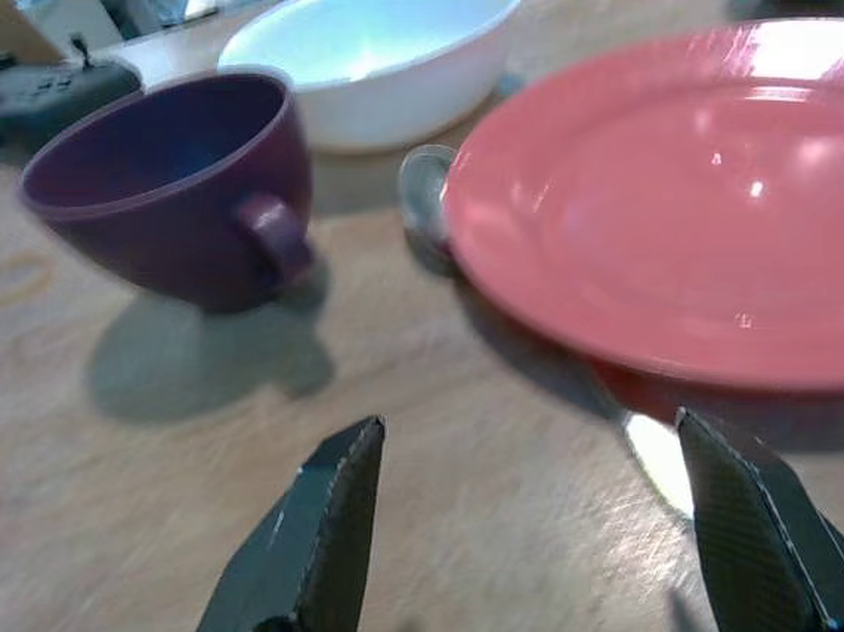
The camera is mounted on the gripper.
Input: Let's figure out how wide the purple cup at pixel (201,228) is. Answer in cm. Round it.
Output: 8
Input: The purple cup at pixel (201,228) and the red plate at pixel (711,207): which one is nearer to the camera?
Output: purple cup
Input: Give the depth of the spoon at pixel (652,442) relative to the camera. Answer in cm. Round it.
Output: 16
